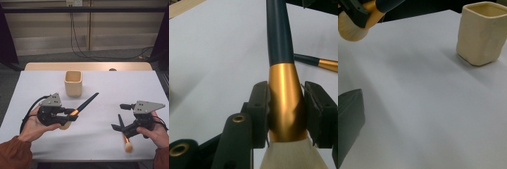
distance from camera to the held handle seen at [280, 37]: 90 mm
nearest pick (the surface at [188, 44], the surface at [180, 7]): the surface at [188, 44]
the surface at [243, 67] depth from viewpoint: 311 mm
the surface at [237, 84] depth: 284 mm
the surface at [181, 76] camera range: 297 mm
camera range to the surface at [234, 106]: 254 mm
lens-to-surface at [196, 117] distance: 244 mm
